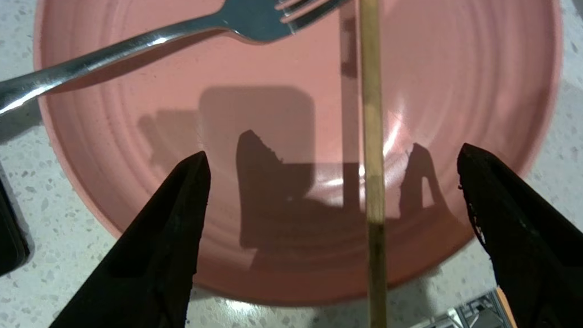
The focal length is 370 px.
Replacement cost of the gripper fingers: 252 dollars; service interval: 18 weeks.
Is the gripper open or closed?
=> It is open.
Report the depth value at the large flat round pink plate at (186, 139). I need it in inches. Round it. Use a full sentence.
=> Along the camera's viewing axis, the large flat round pink plate at (186, 139) is 7 inches out.
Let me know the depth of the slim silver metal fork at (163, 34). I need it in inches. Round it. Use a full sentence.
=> The slim silver metal fork at (163, 34) has a depth from the camera of 6 inches.
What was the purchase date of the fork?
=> The purchase date of the fork cannot be determined from the photo.
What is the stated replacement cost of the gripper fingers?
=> The stated replacement cost of the gripper fingers is 252 dollars.
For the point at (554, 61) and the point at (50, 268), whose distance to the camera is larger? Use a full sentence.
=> In terms of distance to the camera, between the point at (554, 61) and the point at (50, 268) the larger belongs to the point at (50, 268).
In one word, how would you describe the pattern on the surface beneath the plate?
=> Speckled
